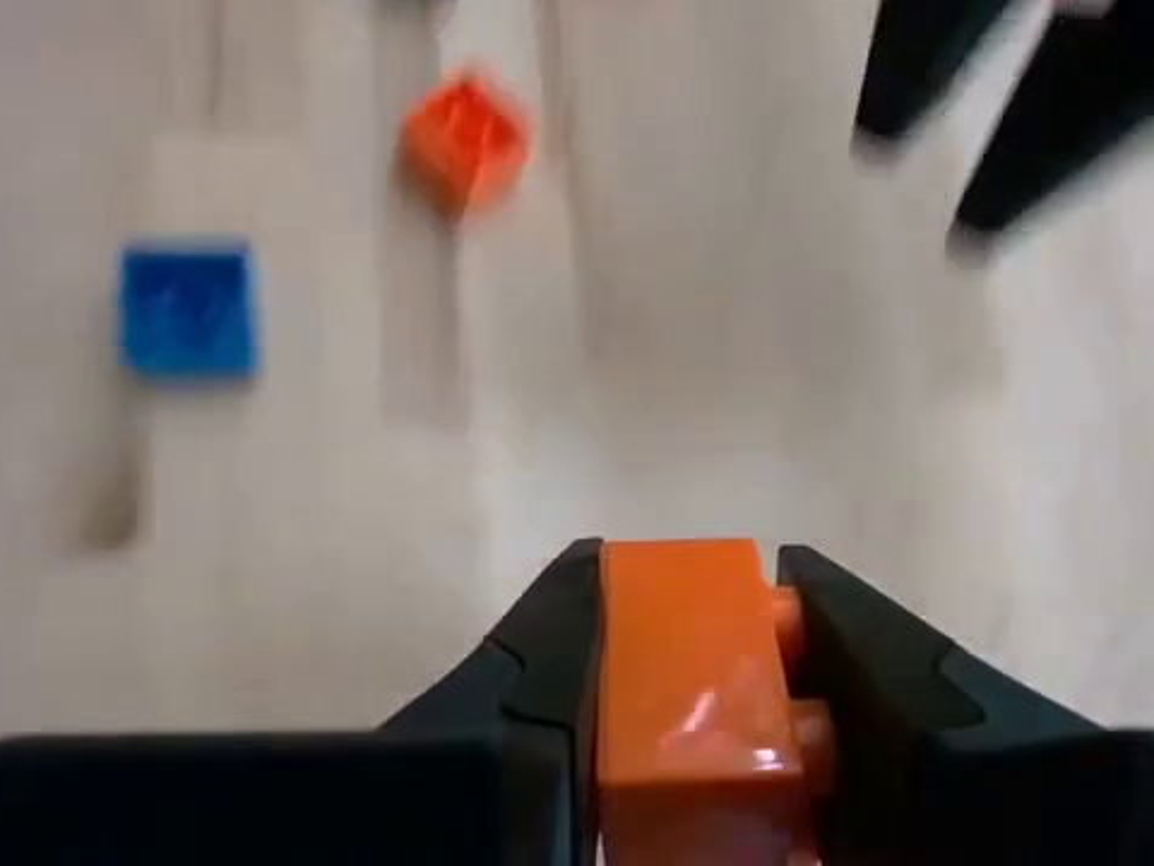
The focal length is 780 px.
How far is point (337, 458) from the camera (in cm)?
23.6
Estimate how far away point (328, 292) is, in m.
0.247
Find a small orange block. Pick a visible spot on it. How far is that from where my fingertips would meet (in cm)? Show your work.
Where the fingertips would meet: at (698, 570), depth ≈ 10.9 cm
Small orange block: at (465, 133), depth ≈ 25.4 cm
Ahead = object depth − fingertip depth = 25.4 − 10.9 = 14.5 cm
Right of the fingertips ≈ -6.2 cm
Down from the fingertips ≈ -11.7 cm
Straight-line distance = √(ahead² + right² + down²) = √(14.5² + (-6.2)² + (-11.7)²) = 19.6 cm
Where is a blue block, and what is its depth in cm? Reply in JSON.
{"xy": [186, 306], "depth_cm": 21.3}
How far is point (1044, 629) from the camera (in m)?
0.313
